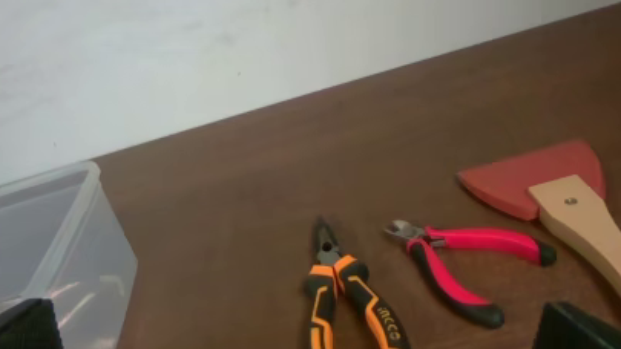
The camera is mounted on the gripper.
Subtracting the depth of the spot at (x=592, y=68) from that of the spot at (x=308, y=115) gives nine centimetres.
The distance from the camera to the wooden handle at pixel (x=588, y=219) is thirty centimetres.
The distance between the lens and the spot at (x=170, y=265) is forty-one centimetres.
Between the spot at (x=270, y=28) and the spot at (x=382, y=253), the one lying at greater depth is the spot at (x=270, y=28).
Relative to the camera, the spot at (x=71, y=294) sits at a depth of twenty-nine centimetres.
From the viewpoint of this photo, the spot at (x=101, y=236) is thirty-five centimetres away.
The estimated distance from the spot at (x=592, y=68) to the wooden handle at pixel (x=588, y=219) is twenty-five centimetres.
